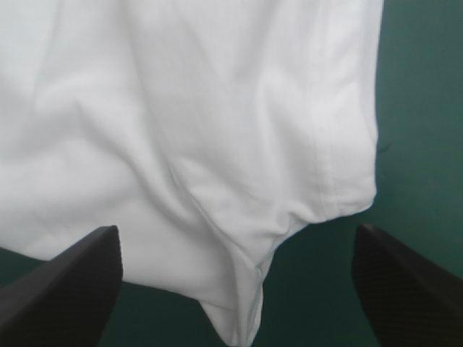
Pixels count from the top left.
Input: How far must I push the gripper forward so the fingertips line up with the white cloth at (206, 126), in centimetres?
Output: about 5.3 cm
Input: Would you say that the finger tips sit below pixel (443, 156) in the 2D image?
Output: yes
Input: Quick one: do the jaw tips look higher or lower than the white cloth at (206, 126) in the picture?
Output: lower
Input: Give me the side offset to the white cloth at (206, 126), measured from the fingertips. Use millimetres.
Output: 13 mm left
